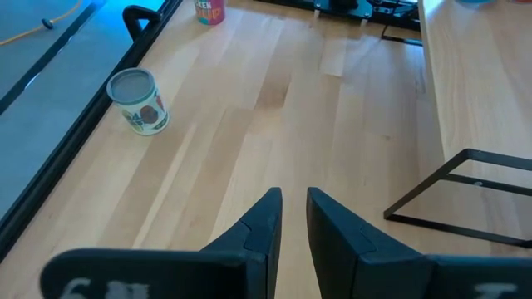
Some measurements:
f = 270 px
[request] What does the silver-topped can measure across?
(A) 12.2 cm
(B) 6.3 cm
[reply] B
[request] how far away is the silver-topped can from the camera in this shot
(A) 23.3 cm
(B) 37.4 cm
[reply] B
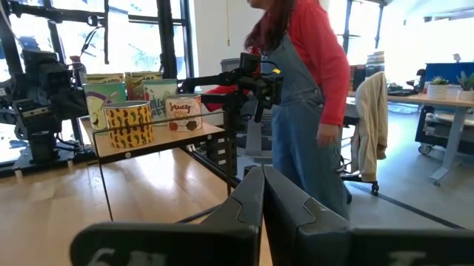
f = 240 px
[request] What does one of the cans measure across?
(A) 5.6 cm
(B) 9.5 cm
[reply] A
[request] how far away is the shelf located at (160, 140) from the camera in this shot
(A) 18.7 cm
(B) 37.9 cm
[reply] B
